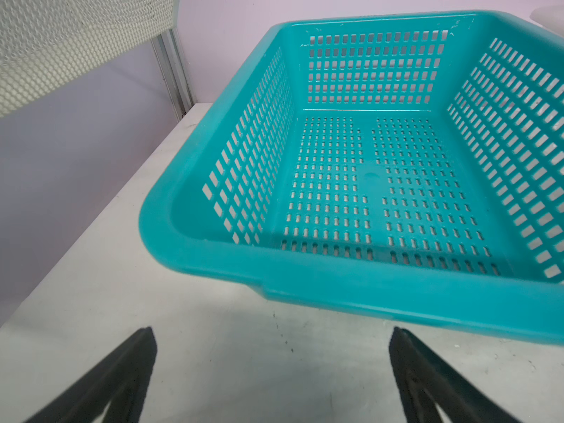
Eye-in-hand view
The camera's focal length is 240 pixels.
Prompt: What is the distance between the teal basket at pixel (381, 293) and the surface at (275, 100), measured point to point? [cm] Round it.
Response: Around 24 centimeters, point to point.

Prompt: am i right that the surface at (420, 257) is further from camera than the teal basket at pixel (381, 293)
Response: yep

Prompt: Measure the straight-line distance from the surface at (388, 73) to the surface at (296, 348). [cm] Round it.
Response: 33 centimeters

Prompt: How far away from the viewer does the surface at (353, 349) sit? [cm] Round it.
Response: Somewhere near 16 centimeters.

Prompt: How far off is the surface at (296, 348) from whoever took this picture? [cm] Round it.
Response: The camera is 16 centimeters from the surface at (296, 348).

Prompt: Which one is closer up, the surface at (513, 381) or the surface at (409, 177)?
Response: The surface at (513, 381) is closer.

